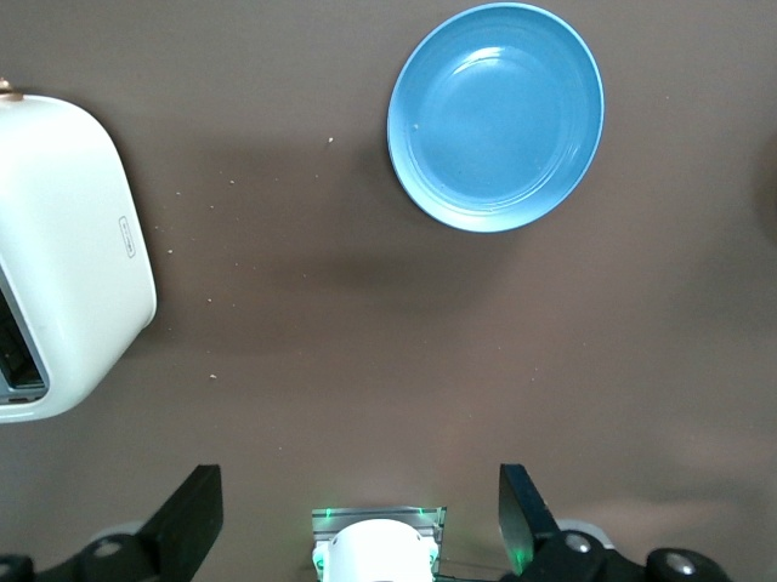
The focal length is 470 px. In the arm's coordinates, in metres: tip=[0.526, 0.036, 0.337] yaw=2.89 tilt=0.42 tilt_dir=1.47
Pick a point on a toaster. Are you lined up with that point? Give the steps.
Toaster: at (77, 279)
Where the gripper would land: (356, 192)
Gap right in the image: about -0.208 m
Gap up in the image: about -0.016 m
Image right, in the arm's axes = (cos(yaw), sin(yaw)) = (cos(2.89), sin(2.89)) = (-0.969, 0.249)
Image up, in the arm's axes = (-sin(yaw), cos(yaw)) = (-0.249, -0.969)
Move = gap right * image right + gap up * image up = -0.208 * (-0.969, 0.249) + (-0.016) * (-0.249, -0.969) = (0.206, -0.036) m
New position = tip + move = (0.526, 0.036) + (0.206, -0.036) = (0.732, 0.000) m
Distance to move = sqrt(0.206^2 + (-0.036)^2) = 0.209 m
Lined up (within 0.02 m)? 0.209 >= 0.02, so no
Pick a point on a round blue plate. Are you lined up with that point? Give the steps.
Round blue plate: at (498, 106)
Where the gripper would land: (356, 192)
Gap right in the image: about 0.135 m
Gap up in the image: about 0.077 m
Image right, in the arm's axes = (cos(yaw), sin(yaw)) = (cos(2.89), sin(2.89)) = (-0.969, 0.249)
Image up, in the arm's axes = (-sin(yaw), cos(yaw)) = (-0.249, -0.969)
Move = gap right * image right + gap up * image up = 0.135 * (-0.969, 0.249) + 0.077 * (-0.249, -0.969) = (-0.150, -0.041) m
New position = tip + move = (0.526, 0.036) + (-0.150, -0.041) = (0.376, -0.005) m
Distance to move = sqrt((-0.150)^2 + (-0.041)^2) = 0.156 m
Lined up (within 0.02 m)? 0.156 >= 0.02, so no
